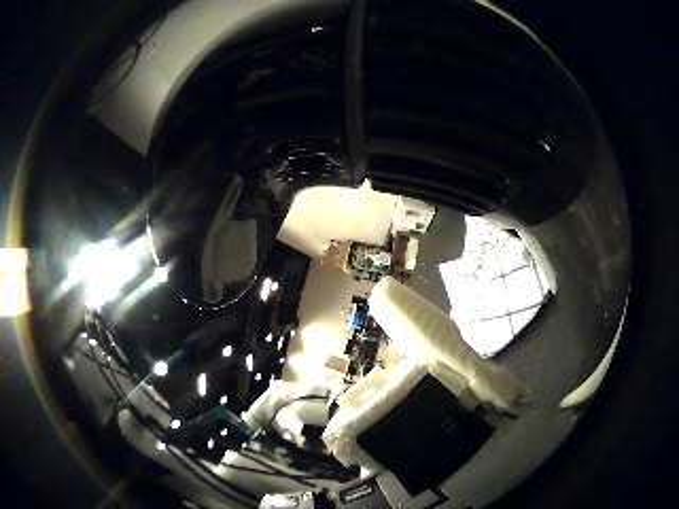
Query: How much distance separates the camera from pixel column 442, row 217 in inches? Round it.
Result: 24
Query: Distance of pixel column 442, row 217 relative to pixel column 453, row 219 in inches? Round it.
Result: 5
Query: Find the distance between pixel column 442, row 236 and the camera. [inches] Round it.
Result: 23
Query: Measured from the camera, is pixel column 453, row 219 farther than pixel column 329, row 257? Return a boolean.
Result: false
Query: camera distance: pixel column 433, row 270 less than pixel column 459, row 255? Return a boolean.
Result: false
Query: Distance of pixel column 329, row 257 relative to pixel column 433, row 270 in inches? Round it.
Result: 94
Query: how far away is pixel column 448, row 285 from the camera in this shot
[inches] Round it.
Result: 16
